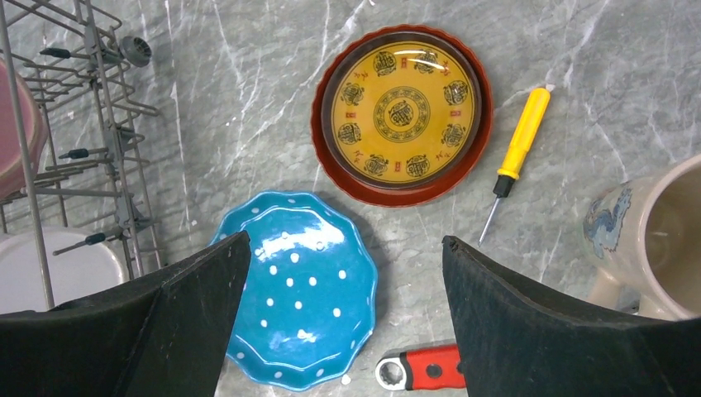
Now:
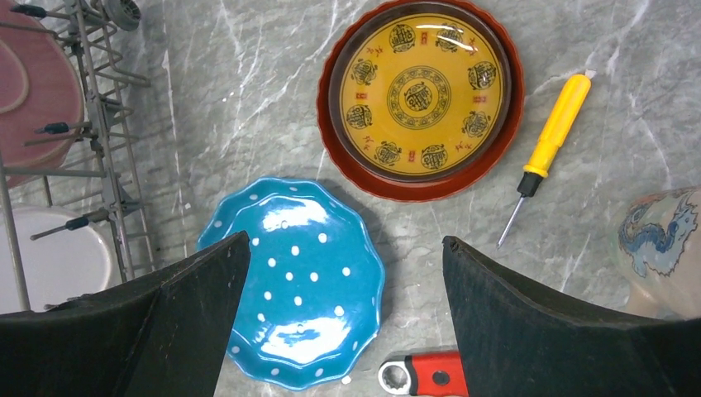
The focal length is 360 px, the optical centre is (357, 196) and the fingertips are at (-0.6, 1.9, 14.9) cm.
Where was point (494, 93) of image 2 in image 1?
[467, 107]
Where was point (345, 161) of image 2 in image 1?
[338, 174]
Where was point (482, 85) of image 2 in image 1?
[456, 101]
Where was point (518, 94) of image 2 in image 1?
[488, 107]
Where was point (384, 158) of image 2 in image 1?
[373, 169]
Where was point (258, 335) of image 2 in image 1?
[262, 341]
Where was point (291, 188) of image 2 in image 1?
[289, 200]
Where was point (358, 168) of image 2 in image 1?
[350, 179]
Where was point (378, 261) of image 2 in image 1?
[372, 264]
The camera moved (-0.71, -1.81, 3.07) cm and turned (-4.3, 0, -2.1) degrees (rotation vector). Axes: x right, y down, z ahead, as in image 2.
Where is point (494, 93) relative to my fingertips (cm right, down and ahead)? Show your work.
Same point in image 1: (467, 107)
Lens distortion: small
Corrected for the turn = (467, 107) rotated by (4.3, 0, 2.1) degrees = (473, 82)
Disparity in x = 473 - 494 = -21 px
Pixels from centre = 473 - 357 = 116 px
Depth = (focal length * move right - pixels from centre * move ahead) / disparity = (360 * (-0.71) - 116 * 3.07) / (-21) = (-255.6 - 356.12) / (-21) = -611.72 / (-21) = 29.1 cm
Right of the camera: about 11.2 cm
Down from the camera: about -8.5 cm
Offset = (right, down, depth) - fingertips = (11.2, -8.5, 29.1) - (-0.6, 1.9, 14.9) = (11.8, -10.4, 14.2) cm
If I closed now, would that point be between the fingertips? no
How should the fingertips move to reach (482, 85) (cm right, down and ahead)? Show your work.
Same point in image 1: (456, 101)
Lens distortion: small
Corrected for the turn = (456, 101) rotated by (4.3, 0, 2.1) degrees = (462, 75)
Disparity in x = 462 - 482 = -20 px
Pixels from centre = 462 - 357 = 105 px
Depth = (focal length * move right - pixels from centre * move ahead) / disparity = (360 * (-0.71) - 105 * 3.07) / (-20) = (-255.6 - 322.35) / (-20) = -577.95 / (-20) = 28.9 cm
Right of the camera = (x - centre x) * depth / focal length = (482 - 357) * 28.9 / 360 = 10.0 cm
Down from the camera = (y - centre y) * depth / focal length = (85 - 196) * 28.9 / 360 = -8.9 cm
Offset = (right, down, depth) - fingertips = (10.0, -8.9, 28.9) - (-0.6, 1.9, 14.9) = (10.6, -10.8, 14.0) cm
If I closed now, would that point be between the fingertips? no
